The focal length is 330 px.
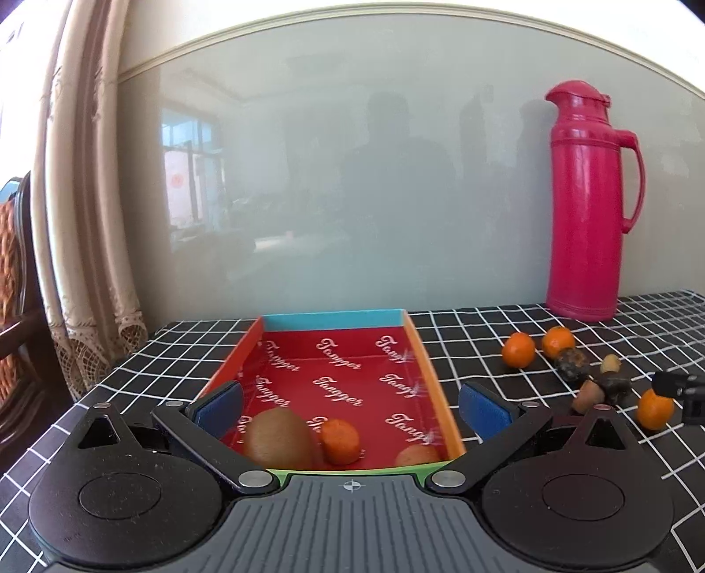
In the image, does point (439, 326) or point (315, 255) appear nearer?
point (439, 326)

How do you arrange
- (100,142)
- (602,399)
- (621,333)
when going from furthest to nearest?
(100,142)
(621,333)
(602,399)

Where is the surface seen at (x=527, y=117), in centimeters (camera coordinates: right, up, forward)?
(30.3, 32.5, 44.2)

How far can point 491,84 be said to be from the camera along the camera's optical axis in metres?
0.431

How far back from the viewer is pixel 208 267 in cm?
56.2

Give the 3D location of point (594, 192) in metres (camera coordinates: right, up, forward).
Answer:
(0.358, 0.165, 0.368)

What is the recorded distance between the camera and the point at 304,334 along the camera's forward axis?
37.6 centimetres

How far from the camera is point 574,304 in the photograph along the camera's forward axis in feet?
1.403

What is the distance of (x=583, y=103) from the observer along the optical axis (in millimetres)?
337

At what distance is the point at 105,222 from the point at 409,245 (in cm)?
54.9

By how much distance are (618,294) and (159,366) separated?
0.819m

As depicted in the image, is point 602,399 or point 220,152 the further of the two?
point 220,152

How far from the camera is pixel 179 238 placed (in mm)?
549

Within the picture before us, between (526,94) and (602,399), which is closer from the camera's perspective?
(602,399)

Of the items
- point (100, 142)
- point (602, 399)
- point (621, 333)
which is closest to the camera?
point (602, 399)

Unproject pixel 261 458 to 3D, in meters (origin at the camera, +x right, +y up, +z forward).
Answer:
(-0.056, -0.095, 0.184)

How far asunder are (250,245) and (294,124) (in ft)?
0.723

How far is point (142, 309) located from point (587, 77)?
1.020 meters

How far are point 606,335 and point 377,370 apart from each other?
0.334 meters

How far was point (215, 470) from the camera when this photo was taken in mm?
62

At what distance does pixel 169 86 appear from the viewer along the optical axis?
0.457m

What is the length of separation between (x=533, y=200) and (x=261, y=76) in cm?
51.8

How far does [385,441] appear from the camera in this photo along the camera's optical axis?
24.4cm
